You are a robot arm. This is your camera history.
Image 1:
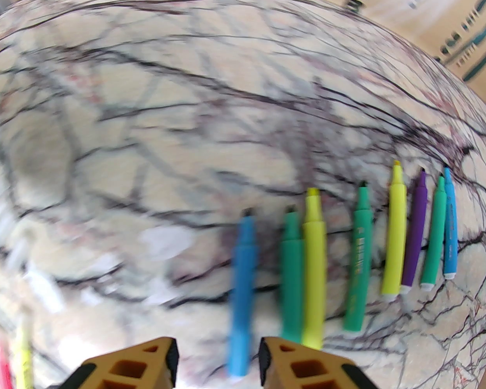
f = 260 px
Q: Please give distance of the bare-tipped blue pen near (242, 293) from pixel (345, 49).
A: 28.0 centimetres
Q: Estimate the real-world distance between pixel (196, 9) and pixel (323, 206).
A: 26.2 centimetres
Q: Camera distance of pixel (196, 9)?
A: 24.9 centimetres
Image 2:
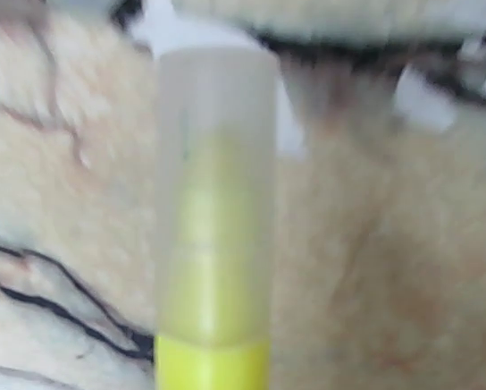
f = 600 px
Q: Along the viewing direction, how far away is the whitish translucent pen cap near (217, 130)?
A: 6.9 centimetres
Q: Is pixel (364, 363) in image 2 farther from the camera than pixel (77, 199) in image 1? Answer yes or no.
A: no
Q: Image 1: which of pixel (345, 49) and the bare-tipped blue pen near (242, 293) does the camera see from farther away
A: pixel (345, 49)
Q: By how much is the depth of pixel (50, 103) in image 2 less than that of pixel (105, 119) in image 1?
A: 5.9 centimetres
